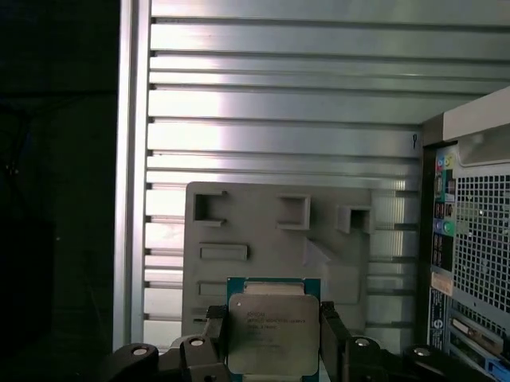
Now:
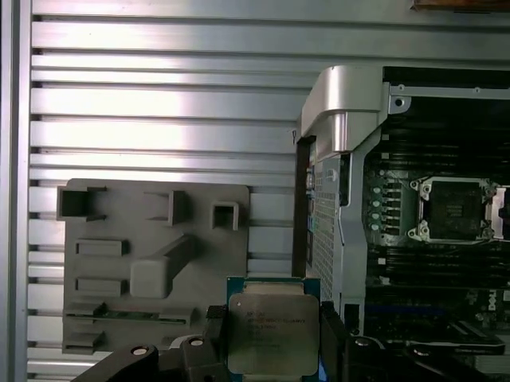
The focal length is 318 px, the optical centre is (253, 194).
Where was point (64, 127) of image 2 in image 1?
[182, 130]
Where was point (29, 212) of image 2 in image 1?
[146, 215]
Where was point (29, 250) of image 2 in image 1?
[144, 254]
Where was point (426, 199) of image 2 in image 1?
out of view
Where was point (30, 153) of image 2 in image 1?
[147, 156]
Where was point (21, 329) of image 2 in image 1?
[137, 333]
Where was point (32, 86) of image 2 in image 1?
[149, 88]
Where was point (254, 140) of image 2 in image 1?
[375, 144]
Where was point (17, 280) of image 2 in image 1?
[133, 284]
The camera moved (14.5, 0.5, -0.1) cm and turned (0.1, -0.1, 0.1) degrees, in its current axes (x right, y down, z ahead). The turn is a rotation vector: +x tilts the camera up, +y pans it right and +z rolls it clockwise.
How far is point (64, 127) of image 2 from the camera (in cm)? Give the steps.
Match in image 1: (182, 130)
Lens distortion: small
Without the rotation = (182, 130) rotated by (-0.1, 0.1, -0.1) degrees = (182, 131)
Disparity in x = 182 − 64 = 118 px
Pixels from centre = 182 − 253 = -71 px
Depth = (focal length × move right − pixels from centre × move ahead) ÷ disparity = (318 × 14.5 − (-71) × (-0.1)) ÷ 118 = (4611 − 7.1) ÷ 118 = 4603.9 ÷ 118 = 39.0 cm
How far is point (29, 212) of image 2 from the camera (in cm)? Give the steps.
Match in image 1: (146, 215)
Lens distortion: small
Without the rotation = (146, 215) rotated by (-0.1, 0.1, -0.1) degrees = (147, 216)
Disparity in x = 147 − 29 = 118 px
Pixels from centre = 147 − 253 = -106 px
Depth = (focal length × move right − pixels from centre × move ahead) ÷ disparity = (318 × 14.5 − (-106) × (-0.1)) ÷ 118 = (4611 − 10.6) ÷ 118 = 4600.4 ÷ 118 = 39.0 cm
